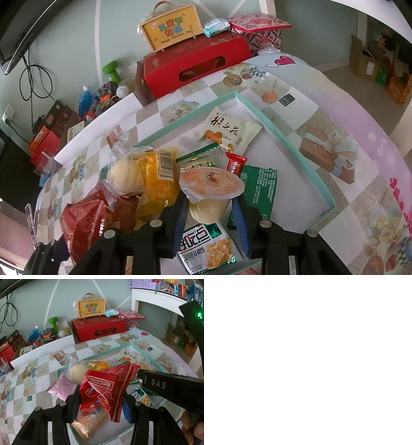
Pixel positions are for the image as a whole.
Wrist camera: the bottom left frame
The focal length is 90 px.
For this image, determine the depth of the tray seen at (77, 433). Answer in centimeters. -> 13.2cm
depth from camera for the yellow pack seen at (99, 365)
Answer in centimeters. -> 22.6cm
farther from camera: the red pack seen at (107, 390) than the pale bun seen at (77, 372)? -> No
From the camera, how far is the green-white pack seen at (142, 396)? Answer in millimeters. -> 172mm
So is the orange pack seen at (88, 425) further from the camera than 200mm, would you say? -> No
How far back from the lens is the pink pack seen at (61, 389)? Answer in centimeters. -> 16.8cm
